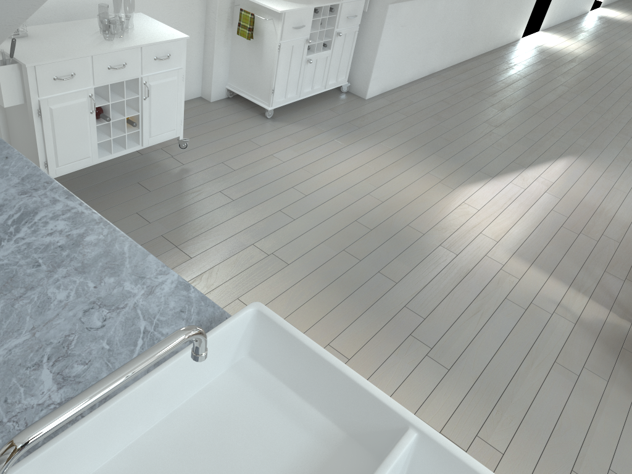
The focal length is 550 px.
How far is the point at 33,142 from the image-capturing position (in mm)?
2878

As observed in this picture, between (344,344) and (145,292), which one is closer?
(145,292)

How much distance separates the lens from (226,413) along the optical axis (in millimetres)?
1315

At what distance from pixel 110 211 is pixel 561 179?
364 cm

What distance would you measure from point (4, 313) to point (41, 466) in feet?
1.48

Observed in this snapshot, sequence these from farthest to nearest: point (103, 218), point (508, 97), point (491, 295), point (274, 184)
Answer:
1. point (508, 97)
2. point (274, 184)
3. point (491, 295)
4. point (103, 218)

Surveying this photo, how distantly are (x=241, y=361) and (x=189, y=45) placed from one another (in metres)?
3.53

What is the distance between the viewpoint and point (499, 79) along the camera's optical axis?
661cm

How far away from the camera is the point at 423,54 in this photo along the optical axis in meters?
5.89

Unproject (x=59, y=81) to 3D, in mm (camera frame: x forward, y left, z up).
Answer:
(2777, 1302, 708)

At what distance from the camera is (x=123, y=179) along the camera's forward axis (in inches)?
140

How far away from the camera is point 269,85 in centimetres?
447

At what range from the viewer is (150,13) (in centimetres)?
395

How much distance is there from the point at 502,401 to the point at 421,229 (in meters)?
1.35

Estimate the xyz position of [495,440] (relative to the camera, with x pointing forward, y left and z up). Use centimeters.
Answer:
(243, -80, -98)

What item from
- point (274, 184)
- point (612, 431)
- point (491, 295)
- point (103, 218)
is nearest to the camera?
point (103, 218)

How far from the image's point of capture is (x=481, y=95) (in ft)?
19.8

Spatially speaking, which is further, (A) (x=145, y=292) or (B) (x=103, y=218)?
(B) (x=103, y=218)

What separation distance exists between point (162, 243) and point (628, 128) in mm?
5305

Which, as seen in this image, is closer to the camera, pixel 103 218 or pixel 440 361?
pixel 103 218

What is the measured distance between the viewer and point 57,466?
106 cm

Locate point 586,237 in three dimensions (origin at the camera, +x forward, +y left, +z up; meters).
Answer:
(3.98, -1.97, -0.13)

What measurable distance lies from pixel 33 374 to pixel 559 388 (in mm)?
2457
